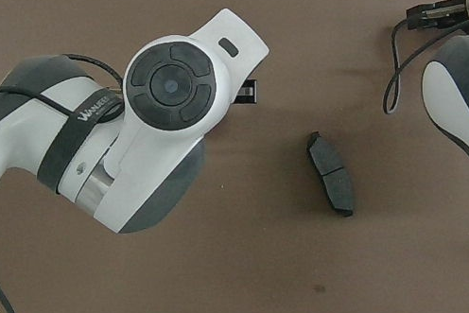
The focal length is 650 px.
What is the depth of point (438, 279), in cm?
85.1
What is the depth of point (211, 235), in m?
0.86
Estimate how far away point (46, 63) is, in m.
0.55
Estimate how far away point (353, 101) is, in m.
0.88
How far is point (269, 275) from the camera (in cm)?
85.3
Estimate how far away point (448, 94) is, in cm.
59.8
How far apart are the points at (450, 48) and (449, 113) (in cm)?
6.1
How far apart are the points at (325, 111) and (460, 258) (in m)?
0.26
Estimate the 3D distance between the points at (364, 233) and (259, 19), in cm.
32.1
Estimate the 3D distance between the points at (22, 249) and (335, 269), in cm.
41.4
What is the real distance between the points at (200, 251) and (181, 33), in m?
0.29
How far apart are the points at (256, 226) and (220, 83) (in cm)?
38.7
